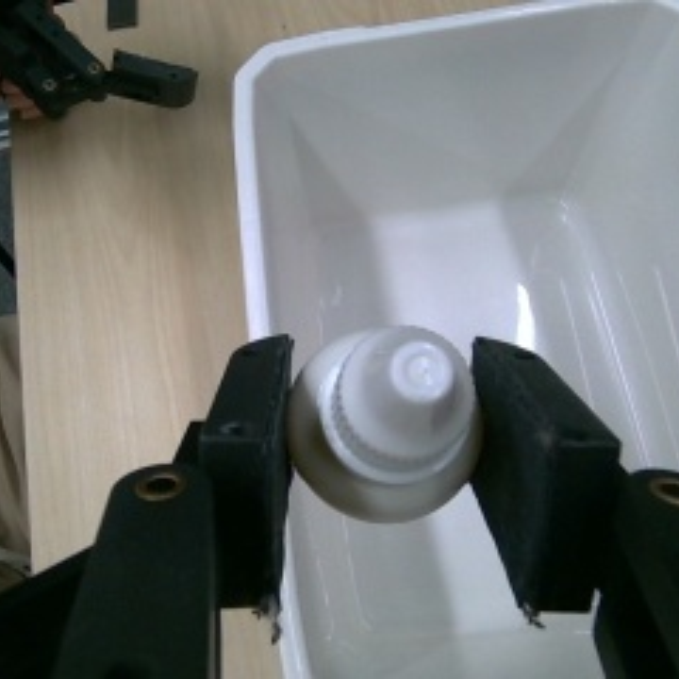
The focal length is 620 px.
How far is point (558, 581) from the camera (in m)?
0.076
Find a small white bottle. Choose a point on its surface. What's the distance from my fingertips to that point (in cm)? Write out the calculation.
Where the fingertips would meet: at (367, 375), depth ≈ 11.2 cm
Small white bottle: at (386, 422), depth ≈ 8.3 cm
Ahead = object depth - fingertip depth = 8.3 - 11.2 = -2.9 cm
Right of the fingertips ≈ 0.0 cm
Down from the fingertips ≈ 0.5 cm
Straight-line distance = √(ahead² + right² + down²) = √((-2.9)² + 0.0² + 0.5²) = 2.9 cm
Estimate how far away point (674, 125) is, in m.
0.242
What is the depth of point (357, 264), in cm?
34.1
